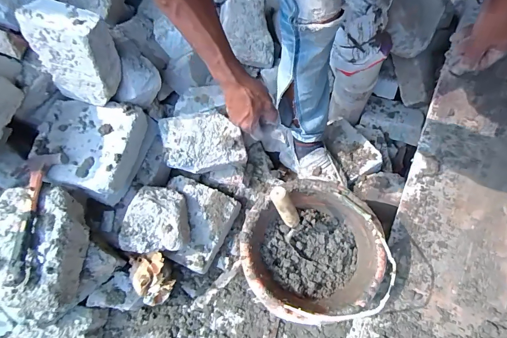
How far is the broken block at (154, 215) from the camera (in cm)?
78.1
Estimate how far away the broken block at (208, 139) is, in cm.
84.0
